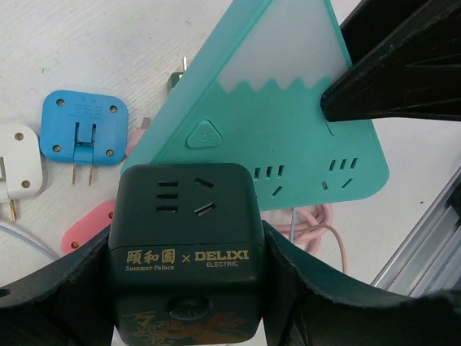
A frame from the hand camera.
The width of the dark green cube plug is 5.0 cm.
In camera coordinates, the dark green cube plug has a depth of 11.3 cm.
